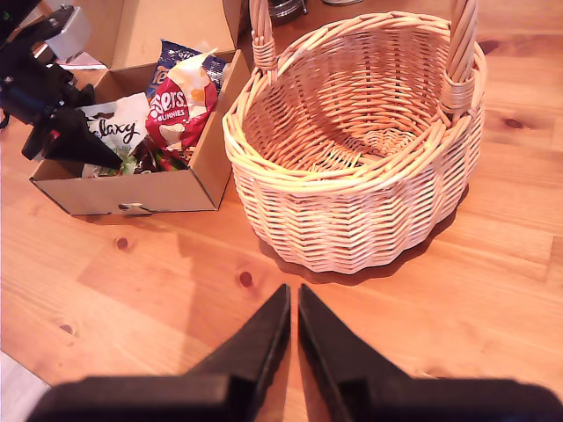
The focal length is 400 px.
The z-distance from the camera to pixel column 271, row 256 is 37 centimeters.
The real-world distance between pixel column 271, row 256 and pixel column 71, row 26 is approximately 27 centimeters.
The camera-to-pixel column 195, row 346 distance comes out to 33 centimeters.
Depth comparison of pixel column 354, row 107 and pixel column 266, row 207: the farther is pixel column 354, row 107.
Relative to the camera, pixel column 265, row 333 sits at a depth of 10 centimeters.
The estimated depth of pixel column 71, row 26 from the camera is 35 centimeters.
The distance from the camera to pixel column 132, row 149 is 42 centimeters.
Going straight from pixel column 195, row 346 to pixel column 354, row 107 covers 27 centimeters.
